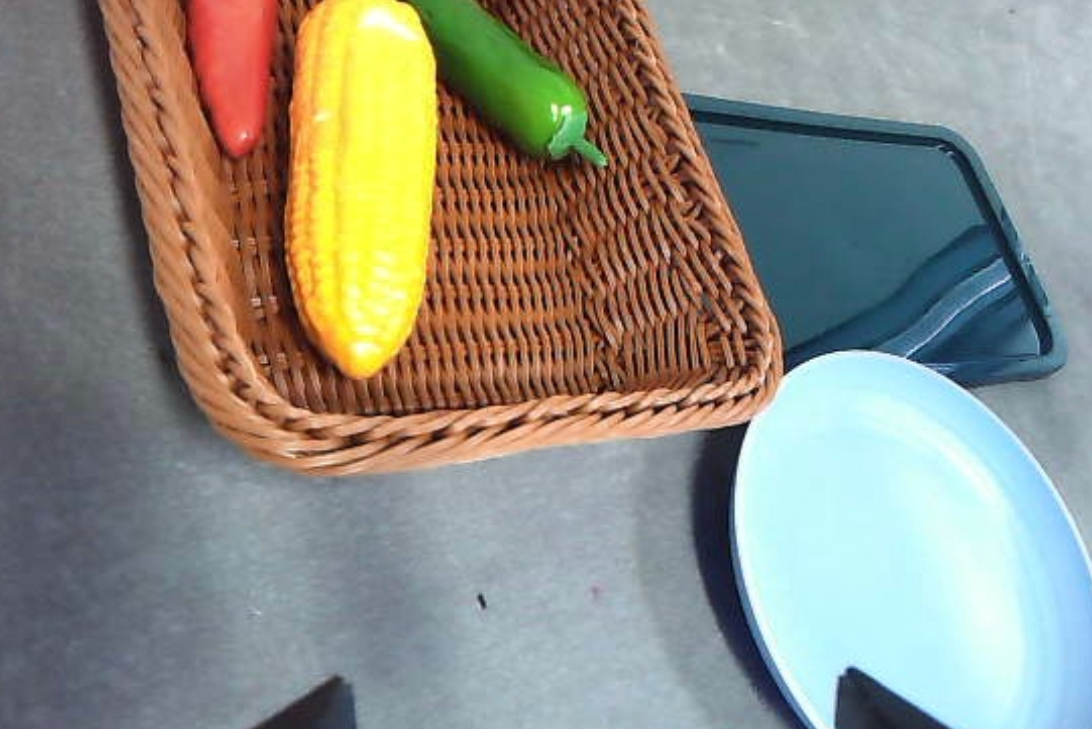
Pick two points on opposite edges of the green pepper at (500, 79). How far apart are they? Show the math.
Actual span ~ 3.1 cm
Edge pixels: (476, 109), (528, 45)
Span in the image = sqrt((528 - 476)**2 + (109 - 45)**2) = 82 px
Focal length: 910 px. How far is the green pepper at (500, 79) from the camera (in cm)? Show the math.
Distance = focal length * actual span / span in the image = 910 * 3.1 / 82 = 34.4 cm
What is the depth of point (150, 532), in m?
0.27
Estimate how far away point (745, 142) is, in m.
0.47
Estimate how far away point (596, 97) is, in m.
0.37
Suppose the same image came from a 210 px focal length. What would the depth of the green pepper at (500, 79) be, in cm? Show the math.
Distance = focal length * actual span / span in the image = 210 * 3.1 / 82 = 7.9 cm
